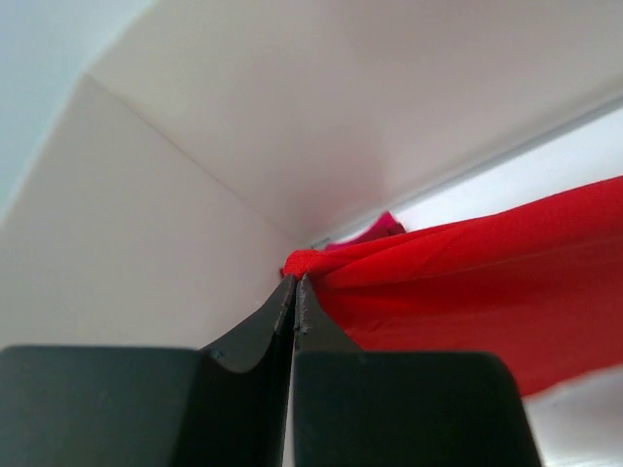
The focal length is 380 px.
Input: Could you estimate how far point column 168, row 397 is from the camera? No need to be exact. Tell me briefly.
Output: I'd estimate 31 millimeters.
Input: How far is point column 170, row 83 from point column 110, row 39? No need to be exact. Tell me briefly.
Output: I get 87 millimeters.
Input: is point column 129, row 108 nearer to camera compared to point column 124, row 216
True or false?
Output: False.
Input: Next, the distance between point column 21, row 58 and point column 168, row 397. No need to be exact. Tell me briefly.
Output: Somewhere around 638 millimeters.
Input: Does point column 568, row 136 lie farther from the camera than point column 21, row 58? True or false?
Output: True.
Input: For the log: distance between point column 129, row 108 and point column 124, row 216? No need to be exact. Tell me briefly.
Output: Roughly 193 millimeters.
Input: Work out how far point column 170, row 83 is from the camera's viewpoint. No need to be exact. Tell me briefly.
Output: Looks like 539 millimeters.
